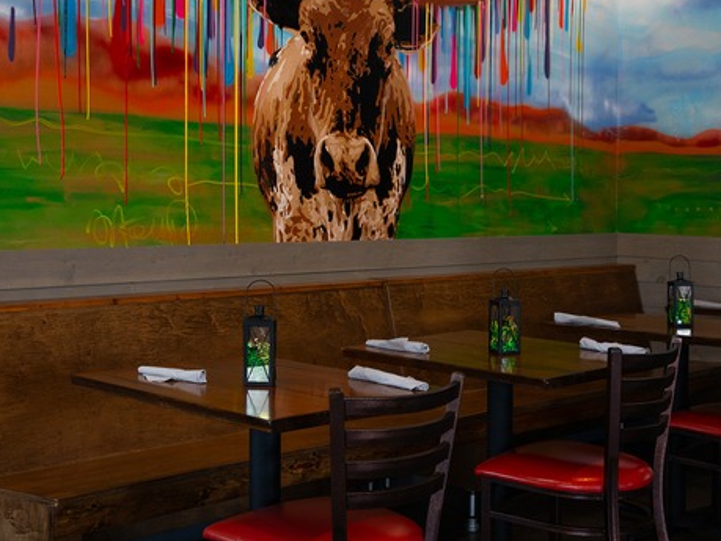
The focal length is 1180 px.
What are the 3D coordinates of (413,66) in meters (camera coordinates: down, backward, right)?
(-0.97, -5.62, 0.25)

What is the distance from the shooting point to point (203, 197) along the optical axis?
472cm

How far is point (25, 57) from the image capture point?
412 cm

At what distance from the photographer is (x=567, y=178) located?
6.57m

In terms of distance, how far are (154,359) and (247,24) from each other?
4.93ft

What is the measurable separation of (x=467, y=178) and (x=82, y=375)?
9.36 feet

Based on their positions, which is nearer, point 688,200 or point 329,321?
point 329,321

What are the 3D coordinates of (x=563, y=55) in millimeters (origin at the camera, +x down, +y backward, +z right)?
(-1177, -6490, 1112)

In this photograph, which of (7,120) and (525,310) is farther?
(525,310)

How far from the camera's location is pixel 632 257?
679 centimetres

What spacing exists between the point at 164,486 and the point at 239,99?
5.82ft

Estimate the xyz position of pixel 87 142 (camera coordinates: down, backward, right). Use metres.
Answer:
(-0.47, -4.31, -1.00)

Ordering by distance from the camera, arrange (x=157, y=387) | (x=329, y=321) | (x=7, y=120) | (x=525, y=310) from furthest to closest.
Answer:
(x=525, y=310) → (x=329, y=321) → (x=7, y=120) → (x=157, y=387)

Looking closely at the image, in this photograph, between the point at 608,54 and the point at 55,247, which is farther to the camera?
the point at 608,54

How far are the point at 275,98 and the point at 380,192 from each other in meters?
0.76

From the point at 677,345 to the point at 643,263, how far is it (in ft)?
9.67

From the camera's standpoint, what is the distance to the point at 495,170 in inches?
241

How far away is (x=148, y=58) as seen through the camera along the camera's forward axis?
4.49m

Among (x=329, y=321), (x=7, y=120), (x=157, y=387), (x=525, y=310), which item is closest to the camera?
(x=157, y=387)

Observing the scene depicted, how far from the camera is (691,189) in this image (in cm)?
655

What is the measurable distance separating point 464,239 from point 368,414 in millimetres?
3046

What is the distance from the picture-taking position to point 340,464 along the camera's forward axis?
286cm

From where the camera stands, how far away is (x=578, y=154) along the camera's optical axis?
664 centimetres
